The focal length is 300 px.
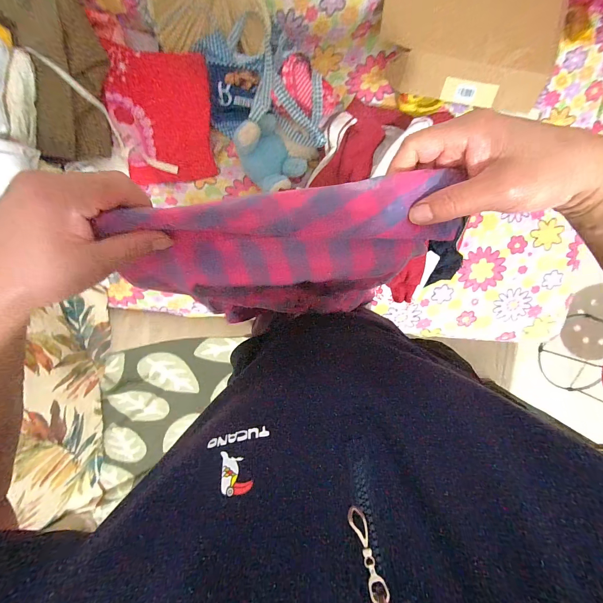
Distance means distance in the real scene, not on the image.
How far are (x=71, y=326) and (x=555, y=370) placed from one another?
74.75 inches

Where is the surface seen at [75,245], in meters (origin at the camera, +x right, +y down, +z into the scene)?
(-0.137, -0.034, 0.182)

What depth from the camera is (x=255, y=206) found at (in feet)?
0.662

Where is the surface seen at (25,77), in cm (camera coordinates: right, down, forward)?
(-60.4, -49.1, 65.6)

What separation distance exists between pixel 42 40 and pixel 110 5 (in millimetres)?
204

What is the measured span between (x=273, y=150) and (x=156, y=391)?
0.803 m

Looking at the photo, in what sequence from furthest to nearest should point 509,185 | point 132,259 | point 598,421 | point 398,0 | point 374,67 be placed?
point 598,421 → point 374,67 → point 398,0 → point 132,259 → point 509,185

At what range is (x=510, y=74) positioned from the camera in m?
0.781

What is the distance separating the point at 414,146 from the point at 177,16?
0.895 meters

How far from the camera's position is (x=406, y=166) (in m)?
0.207

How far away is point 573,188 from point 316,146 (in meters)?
0.724

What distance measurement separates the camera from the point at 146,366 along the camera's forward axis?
94.4 centimetres

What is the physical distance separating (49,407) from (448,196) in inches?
39.61

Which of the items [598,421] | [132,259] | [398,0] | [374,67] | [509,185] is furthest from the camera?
[598,421]

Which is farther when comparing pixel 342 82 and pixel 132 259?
pixel 342 82

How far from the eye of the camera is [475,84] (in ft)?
2.521

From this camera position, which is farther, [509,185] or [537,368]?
[537,368]

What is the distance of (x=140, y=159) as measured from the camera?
821 mm

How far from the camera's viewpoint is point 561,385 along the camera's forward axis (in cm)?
137.1

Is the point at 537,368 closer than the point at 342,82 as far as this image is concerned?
No

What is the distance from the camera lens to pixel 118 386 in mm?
945

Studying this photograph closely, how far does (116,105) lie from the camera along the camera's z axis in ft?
2.517

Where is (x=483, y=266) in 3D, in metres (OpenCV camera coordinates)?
(0.555, -0.107, 0.913)
